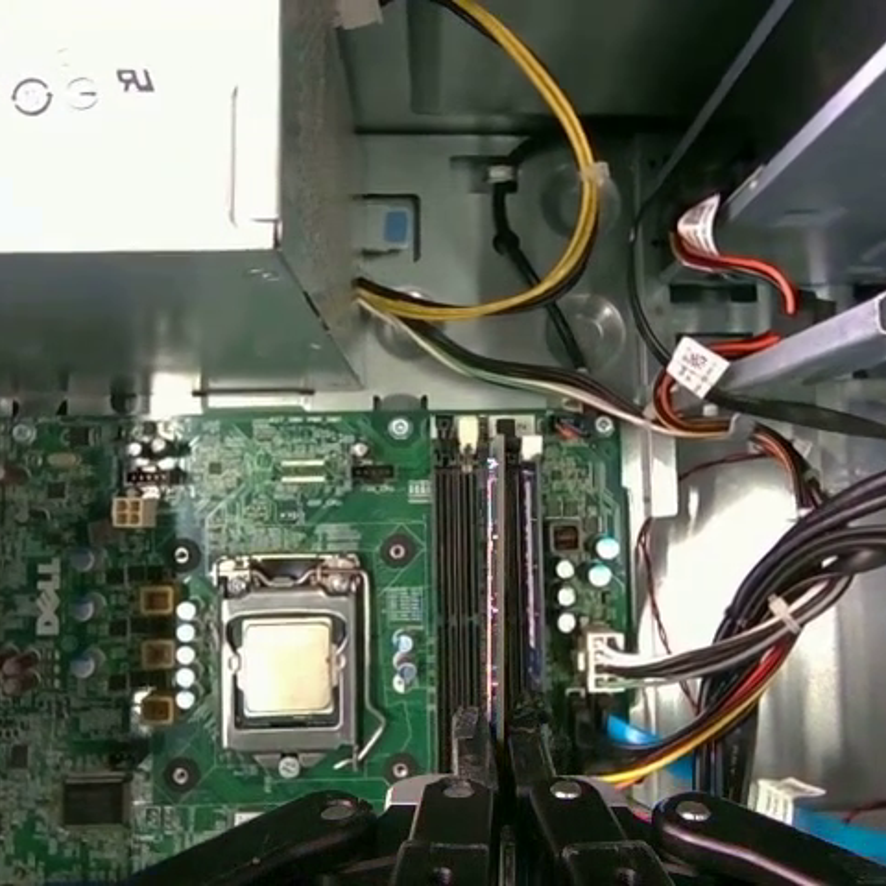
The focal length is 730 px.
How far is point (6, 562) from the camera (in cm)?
25.3
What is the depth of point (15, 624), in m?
0.252
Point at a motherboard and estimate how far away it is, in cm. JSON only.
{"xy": [194, 622], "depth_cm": 25.2}
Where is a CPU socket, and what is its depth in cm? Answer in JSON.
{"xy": [294, 641], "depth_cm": 24.8}
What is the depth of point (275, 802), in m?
0.250
